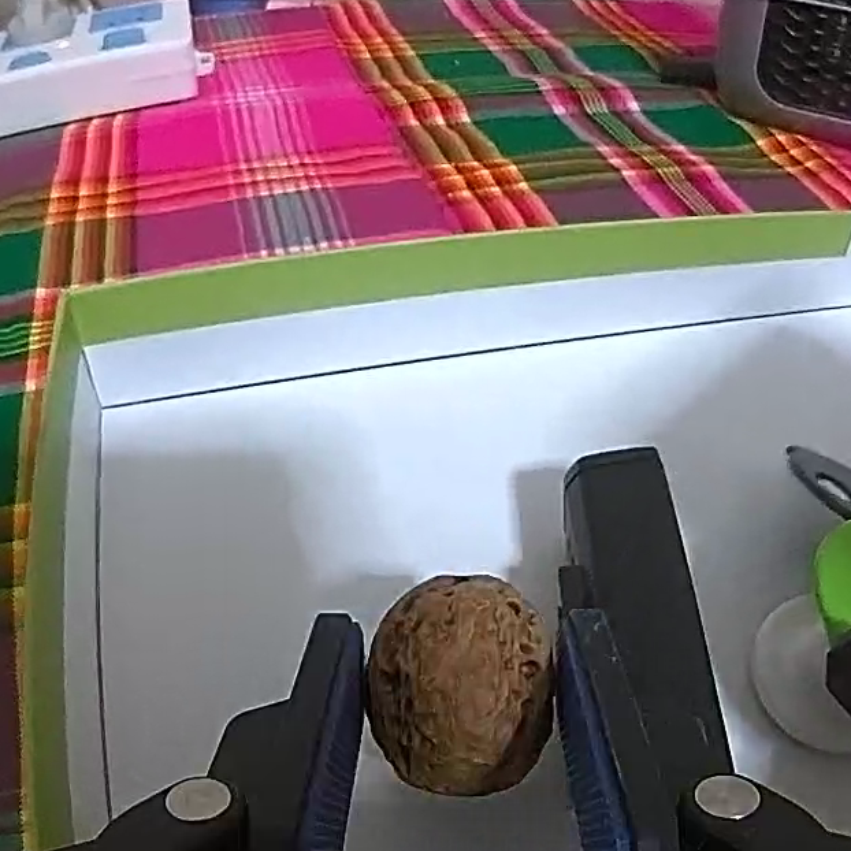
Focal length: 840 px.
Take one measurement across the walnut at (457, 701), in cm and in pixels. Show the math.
Real span ≈ 3.0 cm
Edge pixels: (455, 794), (461, 576)
Span in the image = √((461 - 455)² + (794 - 576)²) = 218 px
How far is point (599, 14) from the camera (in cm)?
42.9
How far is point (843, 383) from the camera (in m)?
0.211
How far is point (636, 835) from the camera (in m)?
0.074
